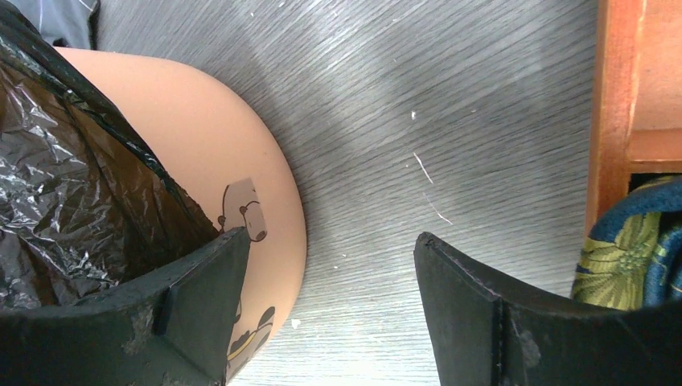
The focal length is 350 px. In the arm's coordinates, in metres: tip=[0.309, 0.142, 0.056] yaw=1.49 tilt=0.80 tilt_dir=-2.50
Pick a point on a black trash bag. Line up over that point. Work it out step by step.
Black trash bag: pixel (100, 219)
Spot straight below the gripper: (378, 210)
Gap right in the picture ≈ -0.023 m
Gap up in the picture ≈ 0.029 m (as if seen from straight overhead; perspective puts the point's pixel below the landing spot)
Picture right, in the arm's axes = (cos(yaw), sin(yaw)) = (cos(1.49), sin(1.49)) = (0.081, 0.997)
Picture up, in the arm's axes = (-sin(yaw), cos(yaw)) = (-0.997, 0.081)
Move = gap right · picture right + gap up · picture up = -0.023 · (0.081, 0.997) + 0.029 · (-0.997, 0.081) = (-0.031, -0.021) m
Goal = tip + move = (0.309, 0.142) + (-0.031, -0.021) = (0.278, 0.121) m
Distance to move = √((-0.031)² + (-0.021)²) = 0.037 m
Lined up already (within 0.02 m)? 0.037 ≥ 0.02, so no
